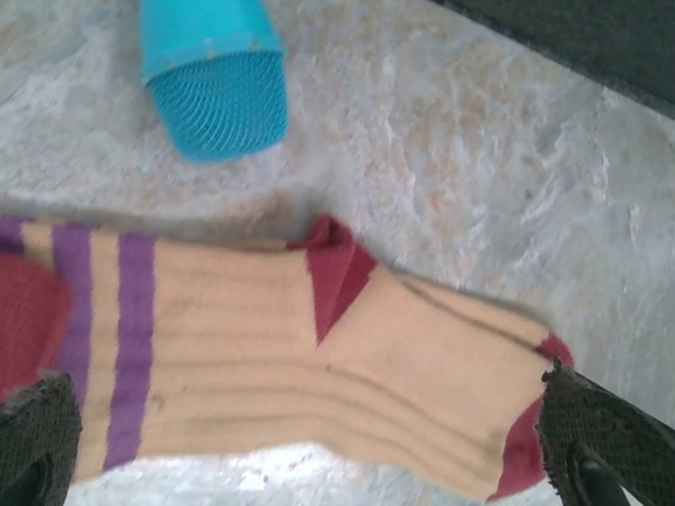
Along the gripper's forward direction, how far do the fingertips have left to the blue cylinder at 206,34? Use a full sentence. The forward offset of the blue cylinder at 206,34 from the gripper's fingertips along the tool axis is 9.2 centimetres.
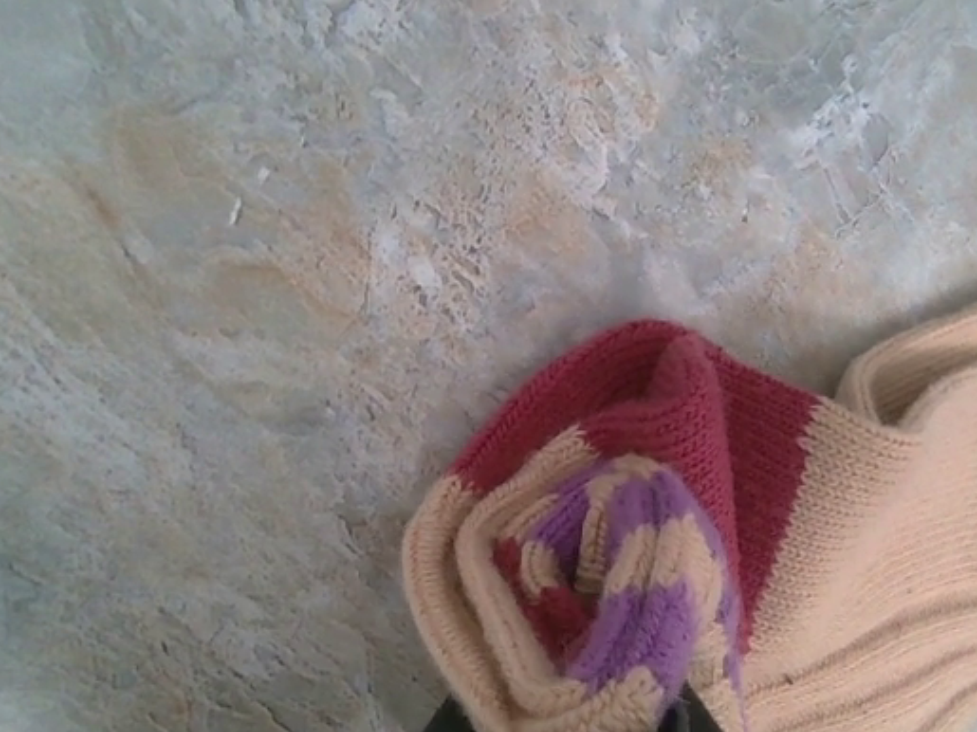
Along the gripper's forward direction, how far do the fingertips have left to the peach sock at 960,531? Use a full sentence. The forward offset of the peach sock at 960,531 from the gripper's fingertips along the tool axis is 4.3 centimetres.
